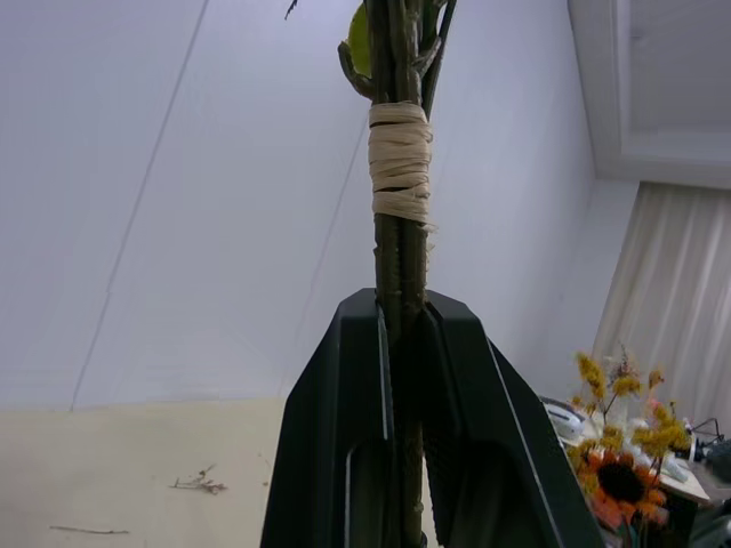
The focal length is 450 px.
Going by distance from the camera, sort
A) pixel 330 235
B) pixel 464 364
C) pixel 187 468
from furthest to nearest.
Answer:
pixel 330 235 → pixel 187 468 → pixel 464 364

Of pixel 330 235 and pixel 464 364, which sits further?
pixel 330 235

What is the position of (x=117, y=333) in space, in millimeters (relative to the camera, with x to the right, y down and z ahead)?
(-329, 77, 593)

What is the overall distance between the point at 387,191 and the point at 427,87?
0.082ft

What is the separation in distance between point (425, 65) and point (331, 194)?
750 millimetres

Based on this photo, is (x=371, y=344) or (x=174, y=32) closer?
(x=371, y=344)

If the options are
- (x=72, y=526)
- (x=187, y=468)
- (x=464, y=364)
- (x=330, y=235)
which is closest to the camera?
(x=464, y=364)

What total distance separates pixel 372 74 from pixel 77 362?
620mm

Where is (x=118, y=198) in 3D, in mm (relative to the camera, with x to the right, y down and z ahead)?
(-302, -95, 547)

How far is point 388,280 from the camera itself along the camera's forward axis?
84mm

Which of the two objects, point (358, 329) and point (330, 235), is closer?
point (358, 329)

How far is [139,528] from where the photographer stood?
15.73 inches

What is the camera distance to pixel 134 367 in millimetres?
626

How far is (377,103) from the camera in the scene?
8.7 cm

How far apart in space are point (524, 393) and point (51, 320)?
0.612m

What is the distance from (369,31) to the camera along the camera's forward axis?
0.086 metres

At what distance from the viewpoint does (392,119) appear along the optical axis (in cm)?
8.5

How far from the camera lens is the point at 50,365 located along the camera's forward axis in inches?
21.40

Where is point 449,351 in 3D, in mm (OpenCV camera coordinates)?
(13, 12, 70)

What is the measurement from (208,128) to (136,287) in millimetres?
235

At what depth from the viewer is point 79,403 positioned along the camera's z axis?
1.865ft

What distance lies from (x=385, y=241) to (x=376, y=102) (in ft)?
0.091

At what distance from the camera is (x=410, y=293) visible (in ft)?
0.275
